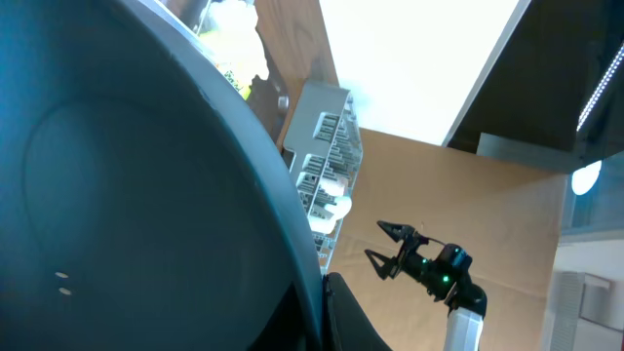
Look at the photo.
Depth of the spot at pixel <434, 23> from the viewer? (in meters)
0.634 m.

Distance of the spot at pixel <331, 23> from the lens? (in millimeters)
720 mm.

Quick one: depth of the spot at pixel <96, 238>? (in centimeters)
13.8 cm.

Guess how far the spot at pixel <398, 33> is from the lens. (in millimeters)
690 mm.

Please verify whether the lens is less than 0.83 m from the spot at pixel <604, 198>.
No.

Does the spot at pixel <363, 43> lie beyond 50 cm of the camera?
Yes.

